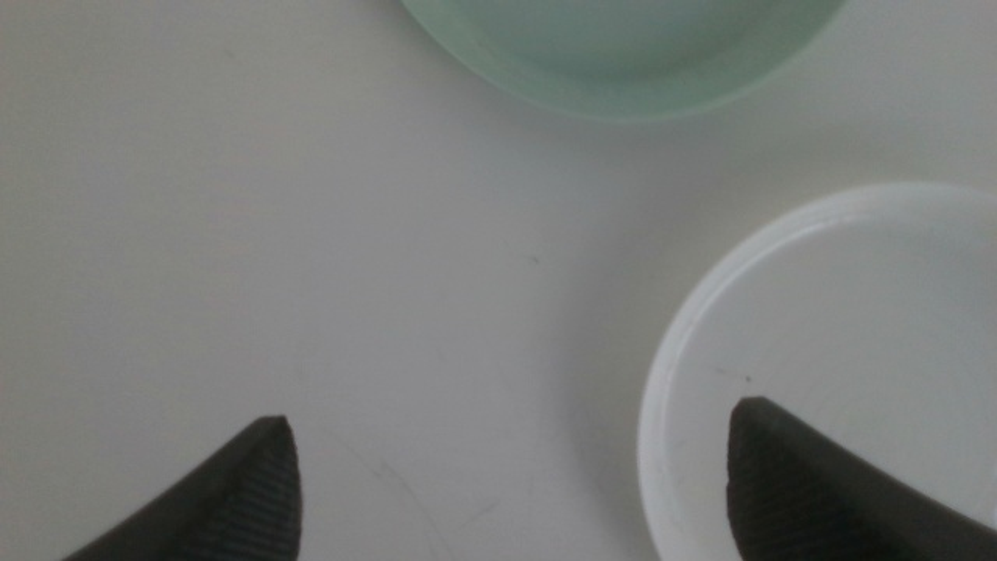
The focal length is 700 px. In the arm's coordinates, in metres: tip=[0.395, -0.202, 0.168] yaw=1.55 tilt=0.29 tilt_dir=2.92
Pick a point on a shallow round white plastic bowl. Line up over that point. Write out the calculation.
Shallow round white plastic bowl: pixel (835, 321)
Going straight down, the gripper lands at: (490, 337)
Gap right in the picture ~ 0.119 m
Gap up in the picture ~ 0.003 m
Picture right, in the arm's axes = (cos(yaw), sin(yaw)) = (cos(1.55), sin(1.55)) = (0.021, 1.000)
Picture up, in the arm's axes = (-sin(yaw), cos(yaw)) = (-1.000, 0.021)
Move = gap right * picture right + gap up * picture up = 0.119 * (0.021, 1.000) + 0.003 * (-1.000, 0.021) = (-0.001, 0.119) m
Goal = tip + move = (0.395, -0.202) + (-0.001, 0.119) = (0.394, -0.083) m
Length of the move = sqrt((-0.001)**2 + 0.119**2) = 0.119 m
Already lined up (within 0.02 m)? 0.119 >= 0.02, so no
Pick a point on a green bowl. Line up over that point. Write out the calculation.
Green bowl: pixel (603, 59)
Going straight down, the gripper lands at: (490, 337)
Gap right in the picture ~ 0.045 m
Gap up in the picture ~ 0.100 m
Picture right, in the arm's axes = (cos(yaw), sin(yaw)) = (cos(1.55), sin(1.55)) = (0.021, 1.000)
Picture up, in the arm's axes = (-sin(yaw), cos(yaw)) = (-1.000, 0.021)
Move = gap right * picture right + gap up * picture up = 0.045 * (0.021, 1.000) + 0.100 * (-1.000, 0.021) = (-0.099, 0.047) m
Goal = tip + move = (0.395, -0.202) + (-0.099, 0.047) = (0.296, -0.155) m
Length of the move = sqrt((-0.099)**2 + 0.047**2) = 0.110 m
Already lined up (within 0.02 m)? 0.110 >= 0.02, so no
